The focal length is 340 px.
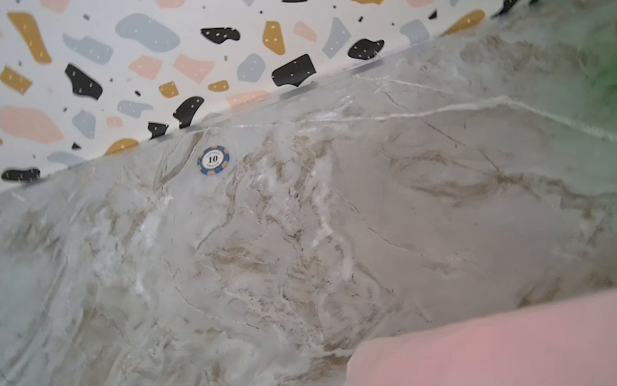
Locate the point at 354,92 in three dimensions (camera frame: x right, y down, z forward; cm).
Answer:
(5.8, -11.2, 43.7)

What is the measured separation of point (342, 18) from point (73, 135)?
0.372m

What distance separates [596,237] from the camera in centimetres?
28.3

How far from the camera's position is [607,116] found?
1.132 ft

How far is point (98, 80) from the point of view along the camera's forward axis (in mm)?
422

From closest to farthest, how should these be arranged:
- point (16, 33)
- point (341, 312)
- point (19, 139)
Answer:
1. point (341, 312)
2. point (16, 33)
3. point (19, 139)

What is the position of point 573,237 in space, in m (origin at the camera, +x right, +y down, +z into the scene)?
(0.231, 0.037, 0.287)

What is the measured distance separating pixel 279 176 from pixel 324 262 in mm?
115

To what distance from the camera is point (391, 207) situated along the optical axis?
33.9cm

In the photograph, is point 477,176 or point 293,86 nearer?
point 477,176

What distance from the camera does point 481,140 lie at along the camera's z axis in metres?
0.360

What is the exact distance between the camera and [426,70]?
43.3 cm

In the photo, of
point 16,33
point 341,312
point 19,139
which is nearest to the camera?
point 341,312

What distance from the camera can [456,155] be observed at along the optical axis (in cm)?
35.7

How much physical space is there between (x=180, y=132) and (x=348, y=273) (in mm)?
309

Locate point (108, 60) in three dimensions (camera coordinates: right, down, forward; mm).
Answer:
(-226, -136, 409)

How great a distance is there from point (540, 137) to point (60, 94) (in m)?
0.534

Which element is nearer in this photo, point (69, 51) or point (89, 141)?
point (69, 51)

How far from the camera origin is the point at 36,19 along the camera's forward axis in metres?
0.366

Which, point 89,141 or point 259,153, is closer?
point 259,153

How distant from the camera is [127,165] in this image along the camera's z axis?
0.448 meters

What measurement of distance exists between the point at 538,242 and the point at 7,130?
59.9 cm

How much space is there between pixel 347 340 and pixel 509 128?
26.6 centimetres
